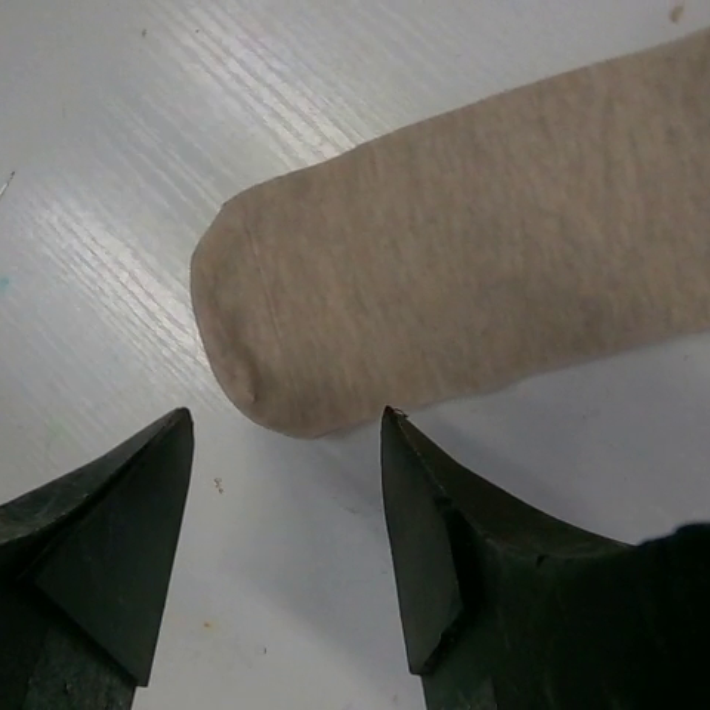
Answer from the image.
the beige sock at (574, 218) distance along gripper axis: 4.7 cm
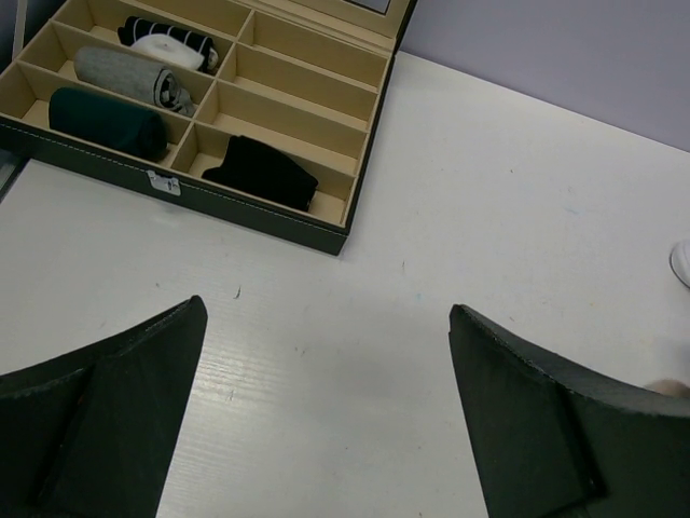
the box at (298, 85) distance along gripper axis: 37.6 cm
